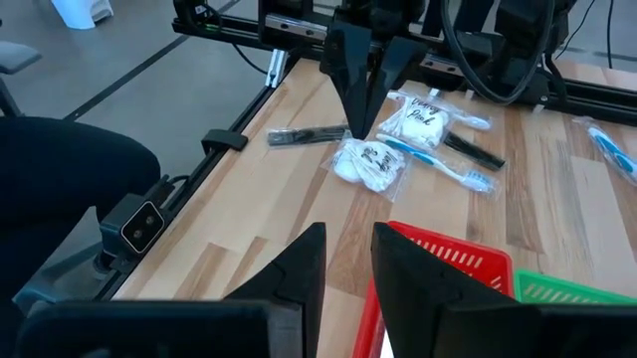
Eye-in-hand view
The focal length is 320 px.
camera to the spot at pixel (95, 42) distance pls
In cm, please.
Maybe 227.7 centimeters.

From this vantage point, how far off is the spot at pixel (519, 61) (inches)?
Around 19.0 inches.

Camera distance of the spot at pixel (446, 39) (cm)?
It's about 24.1 centimeters away.

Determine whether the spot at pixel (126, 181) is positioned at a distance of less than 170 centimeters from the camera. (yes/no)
yes

